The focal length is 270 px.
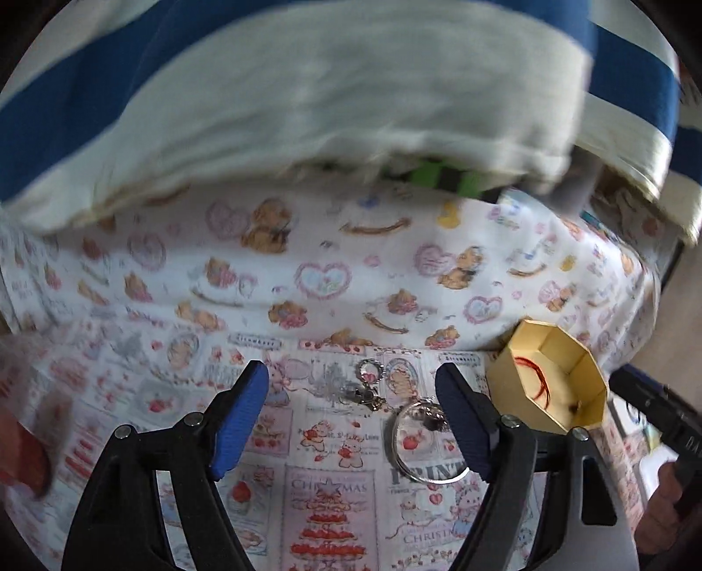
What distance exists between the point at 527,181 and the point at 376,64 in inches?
2.11

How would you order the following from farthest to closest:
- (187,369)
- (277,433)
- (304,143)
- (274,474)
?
(187,369) > (277,433) > (274,474) > (304,143)

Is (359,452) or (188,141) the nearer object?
(188,141)

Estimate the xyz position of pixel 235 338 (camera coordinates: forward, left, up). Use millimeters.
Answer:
(201, 92, -37)

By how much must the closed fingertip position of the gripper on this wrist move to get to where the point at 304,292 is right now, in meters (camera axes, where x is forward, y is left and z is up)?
(0.055, 0.031, 0.035)

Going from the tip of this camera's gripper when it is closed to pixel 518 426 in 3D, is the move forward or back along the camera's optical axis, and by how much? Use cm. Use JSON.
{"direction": "back", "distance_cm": 6.8}

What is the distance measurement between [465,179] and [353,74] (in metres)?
0.089

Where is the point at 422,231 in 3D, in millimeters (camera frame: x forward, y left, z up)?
(157, -44, 38)

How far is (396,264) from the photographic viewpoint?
17.5cm

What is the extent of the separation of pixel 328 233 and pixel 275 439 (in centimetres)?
13.2

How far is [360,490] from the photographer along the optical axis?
0.424 feet

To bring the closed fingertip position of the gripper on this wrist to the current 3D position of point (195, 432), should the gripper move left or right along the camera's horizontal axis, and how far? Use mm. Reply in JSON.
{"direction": "left", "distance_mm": 45}

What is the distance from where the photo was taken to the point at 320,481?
0.130m

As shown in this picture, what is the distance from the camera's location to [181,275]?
0.557 feet

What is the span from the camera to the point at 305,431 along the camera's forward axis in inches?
6.11

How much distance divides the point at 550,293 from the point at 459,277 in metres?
0.110

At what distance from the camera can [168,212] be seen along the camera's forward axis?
13.7 centimetres

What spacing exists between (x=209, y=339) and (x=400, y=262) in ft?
0.524

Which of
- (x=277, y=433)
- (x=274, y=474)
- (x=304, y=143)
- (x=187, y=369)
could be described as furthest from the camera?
(x=187, y=369)

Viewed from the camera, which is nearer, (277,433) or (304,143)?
(304,143)

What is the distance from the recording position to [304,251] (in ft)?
0.540

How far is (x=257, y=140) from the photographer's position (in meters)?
0.061

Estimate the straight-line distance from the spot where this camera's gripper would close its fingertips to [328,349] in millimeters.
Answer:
83

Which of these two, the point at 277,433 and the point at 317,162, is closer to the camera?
the point at 317,162

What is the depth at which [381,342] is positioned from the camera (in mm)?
224

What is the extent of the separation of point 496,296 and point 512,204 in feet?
0.263

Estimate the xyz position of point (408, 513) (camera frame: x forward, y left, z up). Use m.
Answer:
(0.119, -0.036, -0.133)
